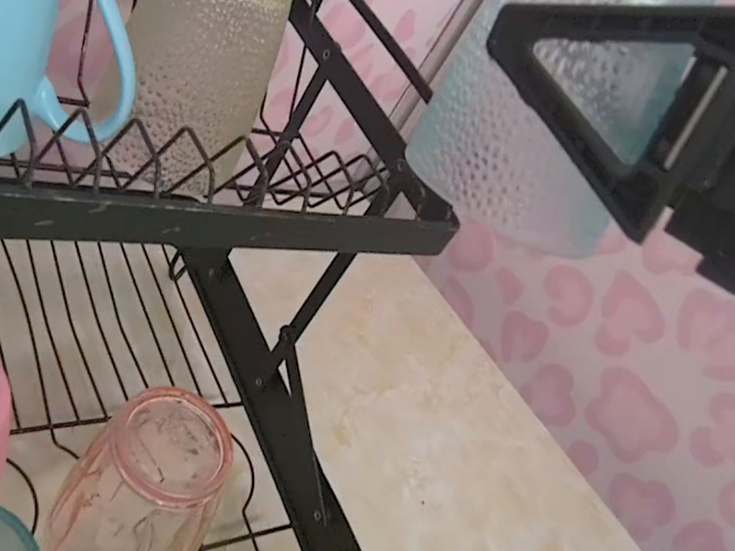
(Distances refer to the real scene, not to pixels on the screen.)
Judging from the image, how far is the spot at pixel column 379, row 280 from the spot at pixel column 618, row 28? Tell me briefly.
Answer: Around 0.541 m.
How much distance separates the camera from the spot at pixel column 379, row 280? Tell me briefly.
Answer: Depth: 0.753 m.
What's nearer the camera in this picture, the spot at pixel column 358, row 421 or the spot at pixel column 618, row 28? Tell me briefly.
Answer: The spot at pixel column 618, row 28 is closer.
Is the distance from the camera to the spot at pixel column 271, row 374 greater than the distance to the spot at pixel column 462, row 177? Answer yes or no.
Answer: Yes
From the viewpoint of this shot, is the spot at pixel column 436, row 166 under 0.16 m away? Answer yes or no.
Answer: No
Length of the straight line joining the spot at pixel column 462, row 177 and the spot at pixel column 194, row 274? Tell me briefly.
Answer: Close to 0.352 m.
